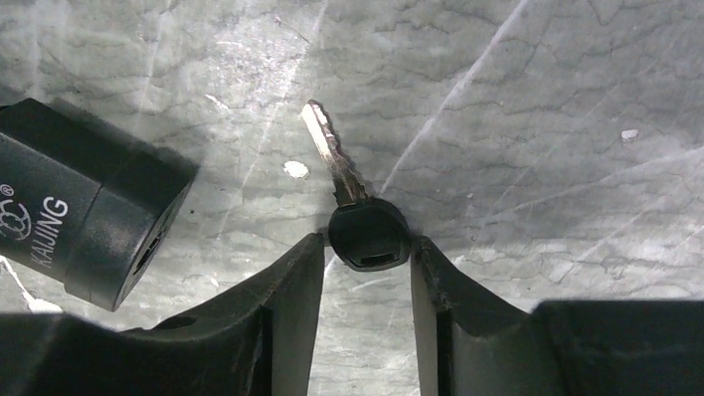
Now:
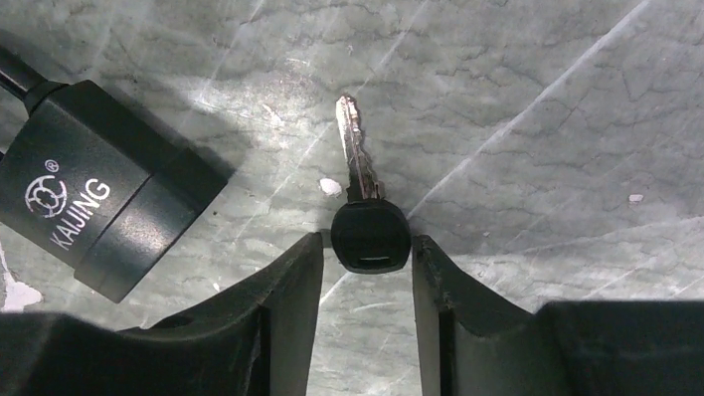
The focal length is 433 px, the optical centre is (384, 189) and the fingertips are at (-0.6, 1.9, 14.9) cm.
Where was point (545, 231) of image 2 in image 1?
[533, 184]
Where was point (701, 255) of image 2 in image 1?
out of view
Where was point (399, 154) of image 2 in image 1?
[357, 125]
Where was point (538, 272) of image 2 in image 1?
[535, 228]
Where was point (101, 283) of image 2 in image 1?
[89, 294]
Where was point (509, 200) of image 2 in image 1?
[487, 156]
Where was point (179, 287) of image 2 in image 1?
[180, 286]
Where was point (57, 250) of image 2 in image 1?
[42, 268]
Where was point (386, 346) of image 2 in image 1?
[394, 321]
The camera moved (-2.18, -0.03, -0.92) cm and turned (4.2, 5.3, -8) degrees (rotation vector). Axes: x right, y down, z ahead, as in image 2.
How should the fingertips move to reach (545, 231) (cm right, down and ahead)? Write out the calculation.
In image 1: (533, 184)
Lens distortion: small
Corrected for the turn = (533, 184) rotated by (-4.2, -5.3, 8) degrees = (487, 233)
Disparity in x = 487 - 545 = -58 px
Pixels from centre = 487 - 384 = 103 px
Depth = (focal length * move right - pixels from centre * move ahead) / disparity = (433 * (-2.18) - 103 * (-0.92)) / (-58) = (-943.94 - (-94.76)) / (-58) = -849.18 / (-58) = 14.6 cm
Right of the camera = (x - centre x) * depth / focal length = (545 - 384) * 14.6 / 433 = 5.4 cm
Down from the camera = (y - centre y) * depth / focal length = (231 - 189) * 14.6 / 433 = 1.4 cm
From the fingertips = (right, down, depth) - fingertips = (5.4, 1.4, 14.6) - (-0.6, 1.9, 14.9) = (6.0, -0.5, -0.3) cm
Between the fingers? no
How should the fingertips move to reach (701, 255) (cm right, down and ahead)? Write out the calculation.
In image 1: out of view, so can't triangulate
Depth by eye ≈ 14.8 cm
Right of the camera ≈ 11.0 cm
Down from the camera ≈ 2.3 cm
From the fingertips = (right, down, depth) - fingertips = (11.0, 2.3, 14.8) - (-0.6, 1.9, 14.9) = (11.6, 0.4, -0.1) cm
Between the fingers? no
